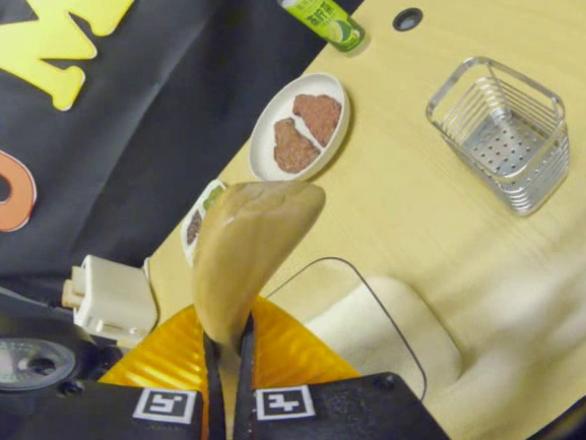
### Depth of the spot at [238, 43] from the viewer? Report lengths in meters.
Approximately 0.58 meters.

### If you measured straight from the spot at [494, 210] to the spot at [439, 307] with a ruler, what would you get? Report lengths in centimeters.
Approximately 11 centimeters.

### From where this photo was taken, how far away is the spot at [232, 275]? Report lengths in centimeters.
Approximately 10 centimeters.

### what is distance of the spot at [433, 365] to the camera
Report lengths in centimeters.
Approximately 25 centimeters.

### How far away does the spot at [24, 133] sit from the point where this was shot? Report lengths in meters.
Approximately 0.54 meters.

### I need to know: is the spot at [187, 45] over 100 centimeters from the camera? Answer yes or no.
No.

